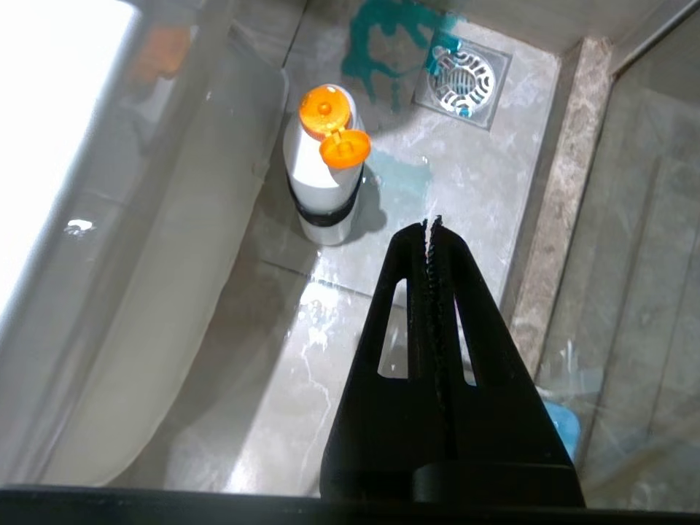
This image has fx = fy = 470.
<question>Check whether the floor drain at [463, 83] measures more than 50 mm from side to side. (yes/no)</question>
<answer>yes</answer>
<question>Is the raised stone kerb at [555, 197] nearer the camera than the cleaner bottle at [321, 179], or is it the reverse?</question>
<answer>the cleaner bottle</answer>
